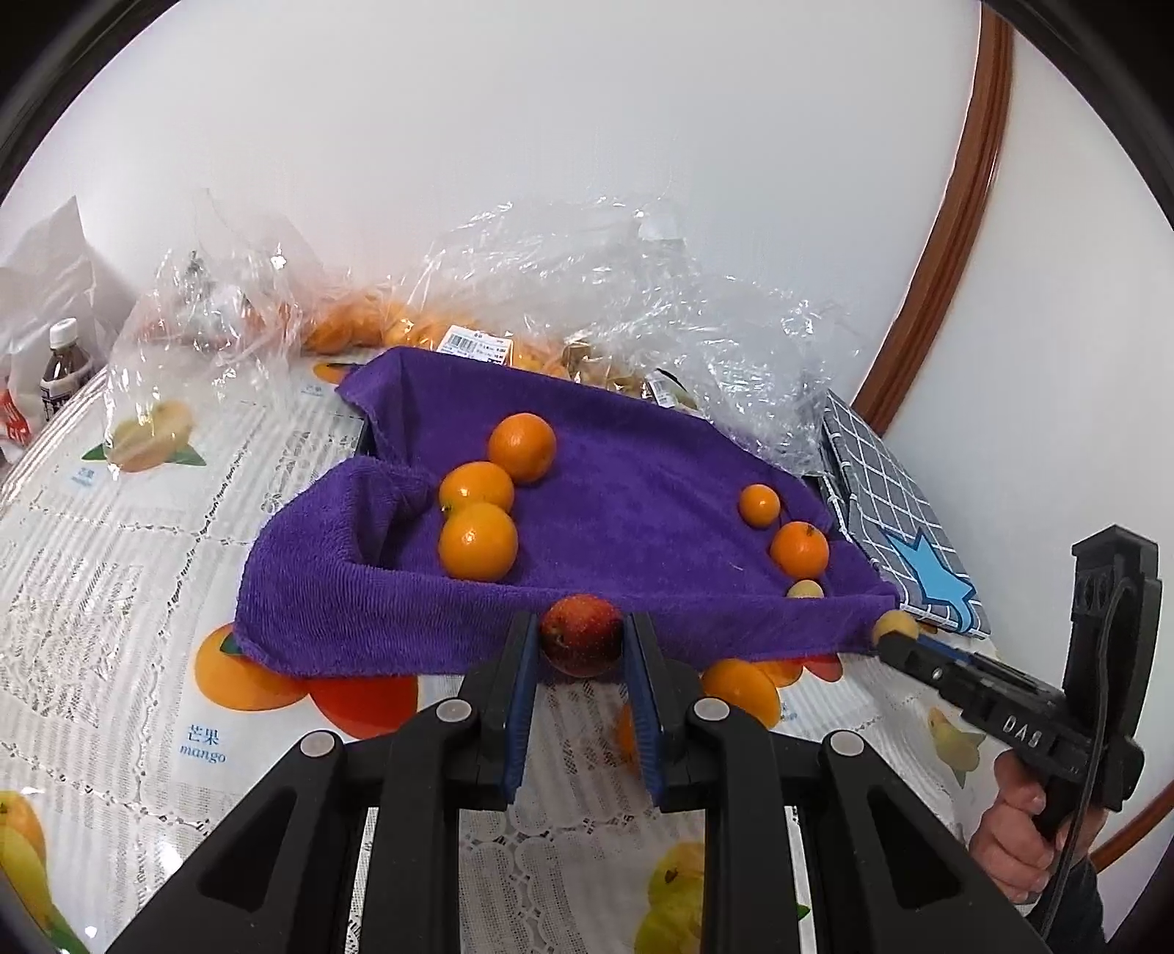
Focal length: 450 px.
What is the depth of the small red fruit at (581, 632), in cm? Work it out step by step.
Real size ≈ 2.3 cm
Opposite edges: (581, 594), (581, 679)
Apparent size = 679 - 594 = 85 px
Depth = focal length * real size / apparent size = 450 * 2.3 / 85 = 12.2 cm
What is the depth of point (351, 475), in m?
0.162
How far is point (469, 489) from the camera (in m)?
0.199
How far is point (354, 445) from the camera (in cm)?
23.9
